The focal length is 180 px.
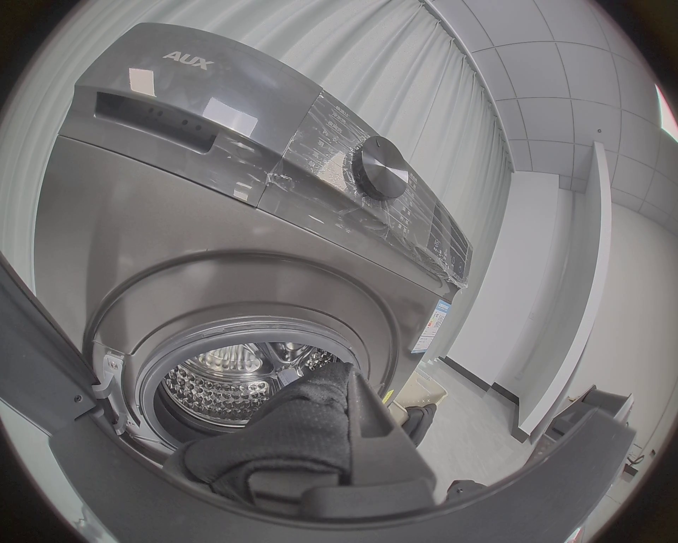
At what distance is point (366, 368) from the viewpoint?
0.270 meters

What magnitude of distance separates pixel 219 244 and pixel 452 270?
315 mm

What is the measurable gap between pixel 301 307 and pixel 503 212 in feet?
9.578

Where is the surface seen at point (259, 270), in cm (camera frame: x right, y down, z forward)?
(-6.8, 0.0, 14.9)

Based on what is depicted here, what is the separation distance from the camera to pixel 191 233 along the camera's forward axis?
0.351ft

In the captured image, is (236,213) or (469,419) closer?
(236,213)

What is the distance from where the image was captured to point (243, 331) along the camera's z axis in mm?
152

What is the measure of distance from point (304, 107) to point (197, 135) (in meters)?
0.083

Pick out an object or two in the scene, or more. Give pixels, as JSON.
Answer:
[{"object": "cloth", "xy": [297, 431]}]

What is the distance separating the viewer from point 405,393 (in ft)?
2.681

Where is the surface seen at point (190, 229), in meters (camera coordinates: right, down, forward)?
(-0.104, -0.030, 0.106)

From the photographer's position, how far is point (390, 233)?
18.5 cm

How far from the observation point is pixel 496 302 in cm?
174.6

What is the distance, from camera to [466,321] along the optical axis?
195.7 cm

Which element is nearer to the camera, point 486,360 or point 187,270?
point 187,270

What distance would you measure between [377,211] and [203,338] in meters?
0.198

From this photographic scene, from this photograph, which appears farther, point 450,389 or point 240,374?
point 450,389

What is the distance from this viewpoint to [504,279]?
1740mm
